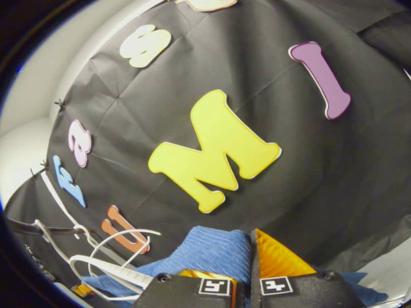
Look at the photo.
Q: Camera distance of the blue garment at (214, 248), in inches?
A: Roughly 3.8 inches from the viewpoint.
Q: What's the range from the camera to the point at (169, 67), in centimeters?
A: That's 48.8 centimeters.
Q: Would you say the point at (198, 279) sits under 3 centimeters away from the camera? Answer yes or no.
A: No.
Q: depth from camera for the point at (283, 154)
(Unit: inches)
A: That's 17.3 inches.
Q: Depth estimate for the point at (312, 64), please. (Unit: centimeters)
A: Maybe 37.7 centimeters.
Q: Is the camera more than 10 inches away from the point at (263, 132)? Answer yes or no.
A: Yes.
